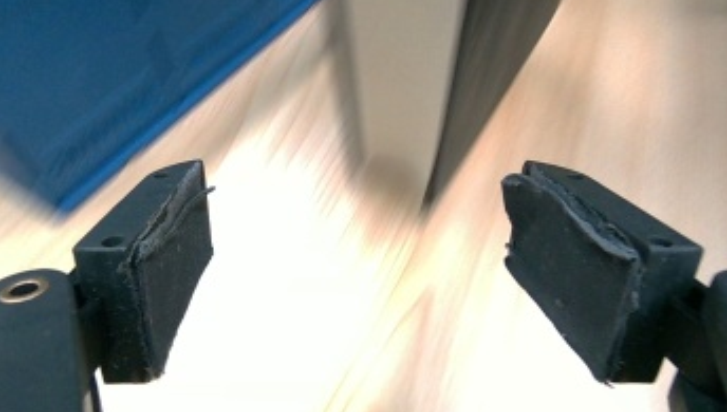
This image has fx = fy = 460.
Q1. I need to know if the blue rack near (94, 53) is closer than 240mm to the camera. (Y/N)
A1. Y

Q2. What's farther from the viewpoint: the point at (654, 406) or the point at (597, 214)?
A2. Ranking the point at (654, 406) and the point at (597, 214) by depth, the farther comes out as the point at (654, 406).

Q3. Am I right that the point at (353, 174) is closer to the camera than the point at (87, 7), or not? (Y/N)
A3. N

